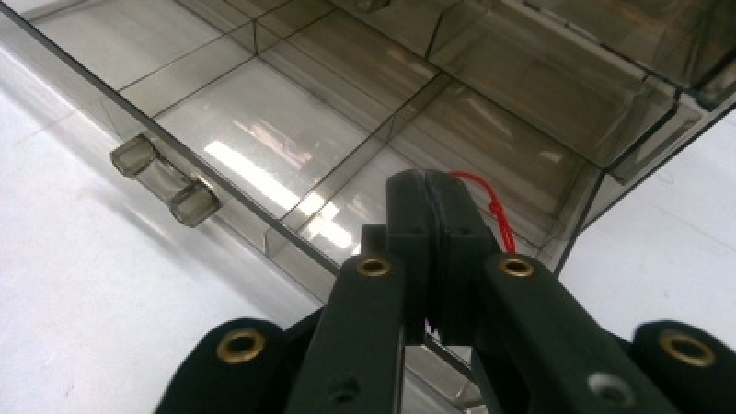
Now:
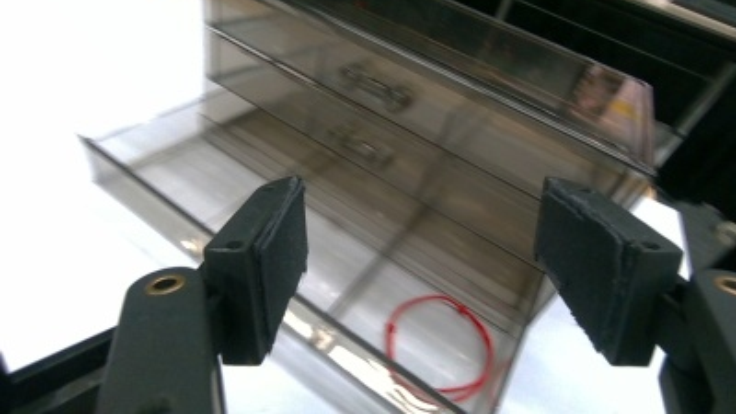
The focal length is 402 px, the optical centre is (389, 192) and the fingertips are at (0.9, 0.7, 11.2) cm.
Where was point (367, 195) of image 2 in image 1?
[366, 64]
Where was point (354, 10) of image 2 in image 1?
out of view
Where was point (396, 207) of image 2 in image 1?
[403, 81]
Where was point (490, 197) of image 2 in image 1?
[540, 66]
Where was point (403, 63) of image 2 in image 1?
out of view
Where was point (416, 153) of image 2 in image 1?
out of view
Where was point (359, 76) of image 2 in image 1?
out of view
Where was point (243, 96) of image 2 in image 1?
out of view
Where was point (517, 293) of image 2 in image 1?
[557, 199]
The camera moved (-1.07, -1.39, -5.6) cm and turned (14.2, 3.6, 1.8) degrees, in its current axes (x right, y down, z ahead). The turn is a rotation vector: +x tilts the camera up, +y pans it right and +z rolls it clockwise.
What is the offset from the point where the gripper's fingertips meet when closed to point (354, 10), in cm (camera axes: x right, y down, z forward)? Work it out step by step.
In image 1: out of view, so can't triangulate
Depth: about 28.4 cm
Right of the camera = (x - centre x) * depth / focal length = (354 - 389) * 28.4 / 402 = -2.5 cm
Down from the camera = (y - centre y) * depth / focal length = (10 - 192) * 28.4 / 402 = -12.9 cm
Offset = (right, down, depth) - fingertips = (-2.5, -12.9, 28.4) - (0.9, 0.7, 11.2) = (-3.4, -13.6, 17.2) cm
If I closed now, would that point be between the fingertips? no
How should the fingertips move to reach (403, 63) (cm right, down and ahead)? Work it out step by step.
In image 1: out of view, so can't triangulate
Depth: about 17.6 cm
Right of the camera = (x - centre x) * depth / focal length = (403 - 389) * 17.6 / 402 = 0.6 cm
Down from the camera = (y - centre y) * depth / focal length = (63 - 192) * 17.6 / 402 = -5.6 cm
Offset = (right, down, depth) - fingertips = (0.6, -5.6, 17.6) - (0.9, 0.7, 11.2) = (-0.3, -6.3, 6.4) cm
If I closed now, would that point be between the fingertips? no
